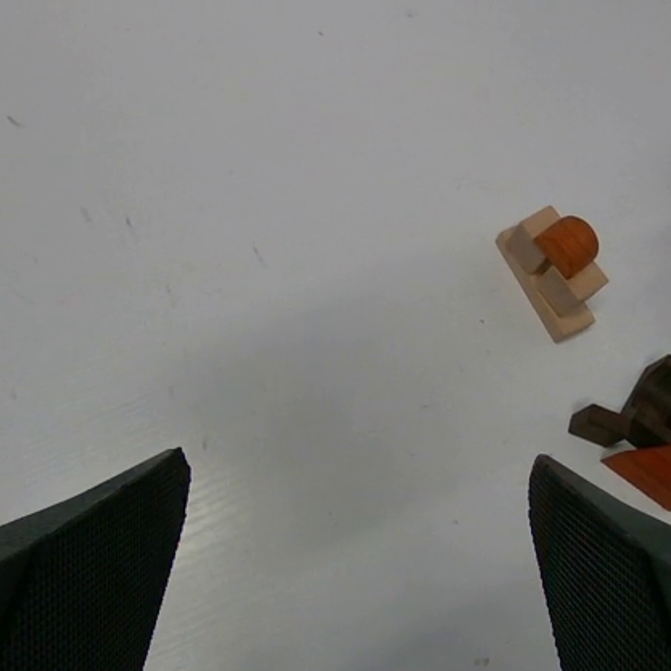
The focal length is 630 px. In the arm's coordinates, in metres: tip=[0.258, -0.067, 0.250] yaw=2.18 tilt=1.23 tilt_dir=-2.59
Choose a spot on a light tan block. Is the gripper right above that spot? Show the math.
Light tan block: pixel (562, 325)
Going straight down, the gripper lands at: (300, 554)
Error right in the image ≈ 0.173 m
Error up in the image ≈ 0.160 m
Image right, in the arm's axes = (cos(yaw), sin(yaw)) = (cos(2.18), sin(2.18)) = (-0.572, 0.820)
Image up, in the arm's axes = (-sin(yaw), cos(yaw)) = (-0.820, -0.572)
Move = error right × image right + error up × image up = 0.173 × (-0.572, 0.820) + 0.160 × (-0.820, -0.572) = (-0.230, 0.050) m
New position = tip + move = (0.258, -0.067) + (-0.230, 0.050) = (0.028, -0.017) m
Length of the move = √((-0.230)² + 0.050²) = 0.235 m
Lined up (within 0.02 m)? 0.235 ≥ 0.02, so no
